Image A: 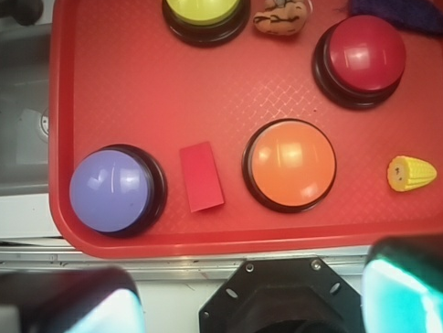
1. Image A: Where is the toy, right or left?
right
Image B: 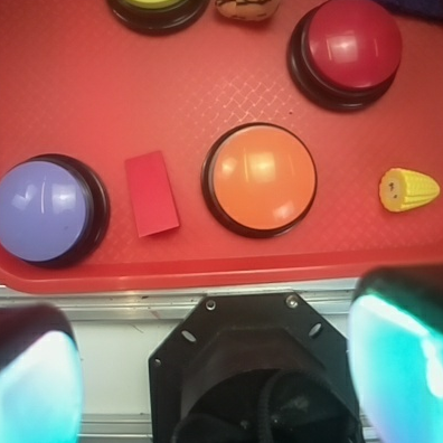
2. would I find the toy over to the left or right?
right
